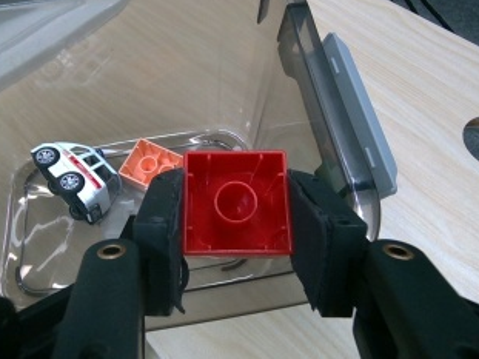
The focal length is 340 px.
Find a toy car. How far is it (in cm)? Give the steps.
Pixel: (76, 170)
Endpoints: (55, 142), (106, 213)
Span in pixels = sqrt((106 - 55)^2 + (213 - 142)^2) = 87 px
True span ≈ 6.0 cm
Depth = focal length * true span / span in pixels = 340 * 6.0 / 87 = 23.4 cm
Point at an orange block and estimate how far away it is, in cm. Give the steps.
Pixel: (150, 161)
Endpoints: (137, 188), (163, 148)
Span in pixels = sqrt((163 - 137)^2 + (188 - 148)^2) = 48 px
True span ≈ 3.5 cm
Depth = focal length * true span / span in pixels = 340 * 3.5 / 48 = 24.8 cm
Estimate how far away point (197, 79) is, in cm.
30.4
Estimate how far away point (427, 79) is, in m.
0.292
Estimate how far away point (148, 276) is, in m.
0.076
